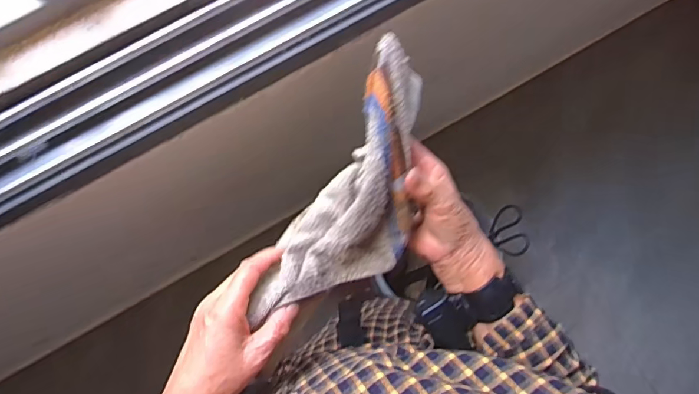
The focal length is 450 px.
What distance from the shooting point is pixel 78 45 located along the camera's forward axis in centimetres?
48.3

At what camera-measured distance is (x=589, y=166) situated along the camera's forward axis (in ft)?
4.88

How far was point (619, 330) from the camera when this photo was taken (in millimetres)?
1482

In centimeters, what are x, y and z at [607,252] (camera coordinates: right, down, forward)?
(83.1, 17.9, 146.5)

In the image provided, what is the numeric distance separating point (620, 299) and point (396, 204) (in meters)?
1.39

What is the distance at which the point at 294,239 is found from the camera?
41.5 cm

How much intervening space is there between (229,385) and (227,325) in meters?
0.05

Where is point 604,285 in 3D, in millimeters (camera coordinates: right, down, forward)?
(830, 286, 1478)

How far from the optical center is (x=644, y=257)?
1.43 meters

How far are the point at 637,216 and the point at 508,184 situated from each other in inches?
16.07

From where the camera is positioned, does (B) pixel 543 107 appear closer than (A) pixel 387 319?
No

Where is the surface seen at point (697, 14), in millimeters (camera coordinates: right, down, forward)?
(1224, -642, 1599)

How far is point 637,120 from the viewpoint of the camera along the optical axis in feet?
6.06

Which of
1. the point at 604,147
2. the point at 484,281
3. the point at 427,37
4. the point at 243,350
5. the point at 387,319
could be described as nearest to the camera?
the point at 243,350

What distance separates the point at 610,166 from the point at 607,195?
3.71 inches

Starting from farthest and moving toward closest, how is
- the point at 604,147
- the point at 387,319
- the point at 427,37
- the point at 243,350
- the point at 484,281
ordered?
1. the point at 604,147
2. the point at 427,37
3. the point at 387,319
4. the point at 484,281
5. the point at 243,350

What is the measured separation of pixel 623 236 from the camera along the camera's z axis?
1446 millimetres

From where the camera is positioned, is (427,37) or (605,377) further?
(605,377)

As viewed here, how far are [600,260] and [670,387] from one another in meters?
0.49

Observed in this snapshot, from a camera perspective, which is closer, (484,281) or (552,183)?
(484,281)

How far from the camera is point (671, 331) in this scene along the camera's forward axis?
1.49 m

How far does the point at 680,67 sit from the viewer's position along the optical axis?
170.5cm

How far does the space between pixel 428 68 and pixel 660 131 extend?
1.15 meters
